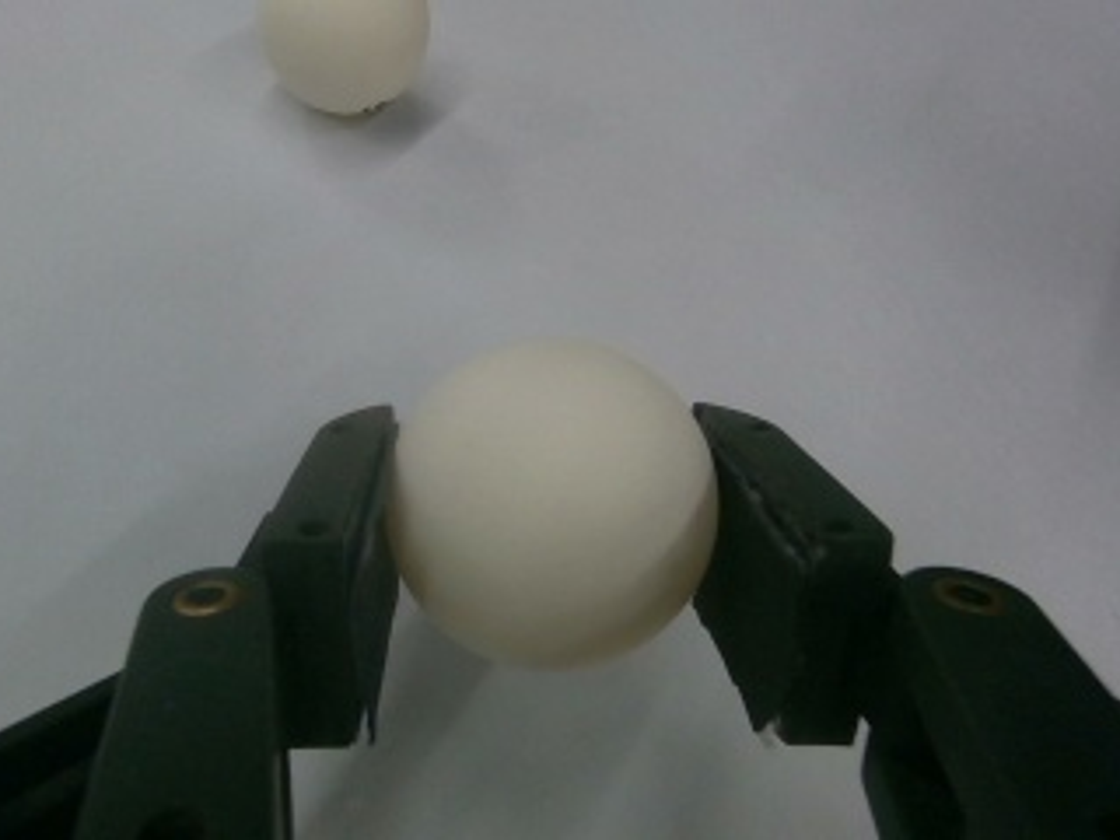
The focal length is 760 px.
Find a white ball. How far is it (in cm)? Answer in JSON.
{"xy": [554, 477], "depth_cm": 6.9}
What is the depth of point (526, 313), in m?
0.166
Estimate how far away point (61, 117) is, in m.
0.177
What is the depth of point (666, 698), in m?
0.127
